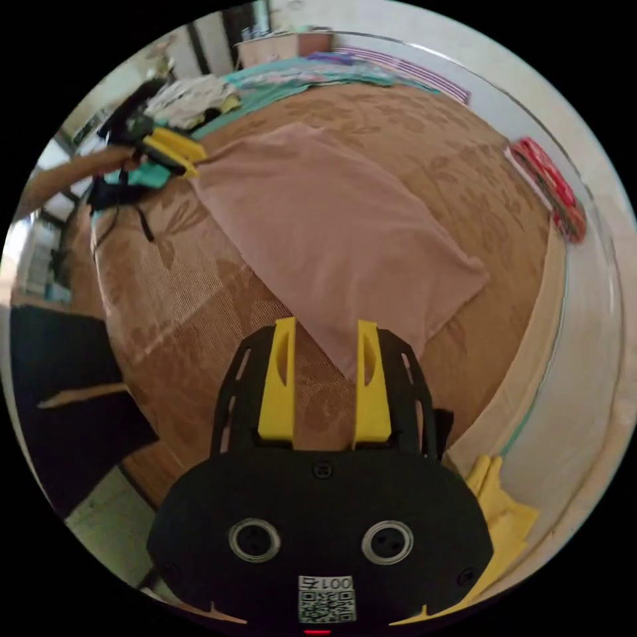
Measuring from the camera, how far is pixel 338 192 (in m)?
0.302

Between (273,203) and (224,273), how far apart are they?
15.8cm

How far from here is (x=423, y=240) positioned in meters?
0.295

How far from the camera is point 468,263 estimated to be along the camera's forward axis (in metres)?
0.299

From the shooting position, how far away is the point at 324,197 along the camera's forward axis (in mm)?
300

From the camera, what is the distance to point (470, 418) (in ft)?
0.853

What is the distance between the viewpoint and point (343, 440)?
9.95 inches

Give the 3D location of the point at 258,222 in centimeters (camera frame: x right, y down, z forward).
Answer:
(-10.8, -18.1, 29.3)

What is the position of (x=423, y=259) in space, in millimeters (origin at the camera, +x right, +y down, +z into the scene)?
(184, -116, 292)

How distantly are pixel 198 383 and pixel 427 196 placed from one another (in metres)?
0.572

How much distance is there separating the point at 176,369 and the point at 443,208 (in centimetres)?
61.5

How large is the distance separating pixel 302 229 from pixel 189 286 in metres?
0.220

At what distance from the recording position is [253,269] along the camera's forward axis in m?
0.281

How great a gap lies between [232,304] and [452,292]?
0.379 meters

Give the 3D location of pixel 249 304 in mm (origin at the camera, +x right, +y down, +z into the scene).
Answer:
(-106, -31, 273)

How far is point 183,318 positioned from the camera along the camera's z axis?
10.50 inches

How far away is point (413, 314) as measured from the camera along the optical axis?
28.1 cm

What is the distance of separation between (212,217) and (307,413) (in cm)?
38.9
